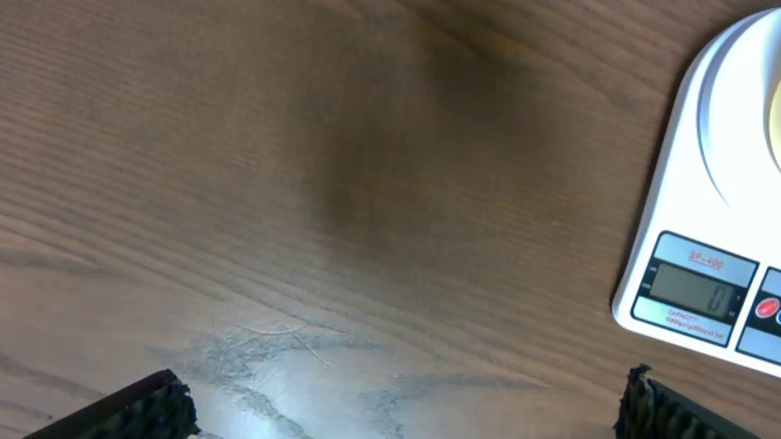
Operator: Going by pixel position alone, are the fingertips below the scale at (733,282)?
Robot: Yes.
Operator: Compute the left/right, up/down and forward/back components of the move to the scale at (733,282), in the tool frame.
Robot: Right: 194 mm, down: 63 mm, forward: 158 mm.
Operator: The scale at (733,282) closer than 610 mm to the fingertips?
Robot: Yes.
